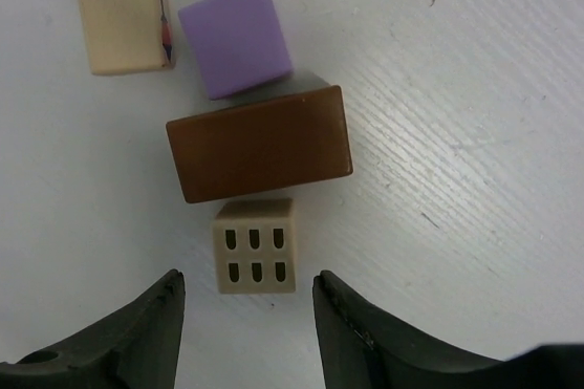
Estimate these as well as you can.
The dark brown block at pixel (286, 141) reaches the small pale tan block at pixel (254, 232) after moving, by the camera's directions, 1.1 centimetres left, 3.1 centimetres down and 1.0 centimetres forward.
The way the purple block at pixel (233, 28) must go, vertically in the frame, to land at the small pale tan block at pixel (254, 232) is down.
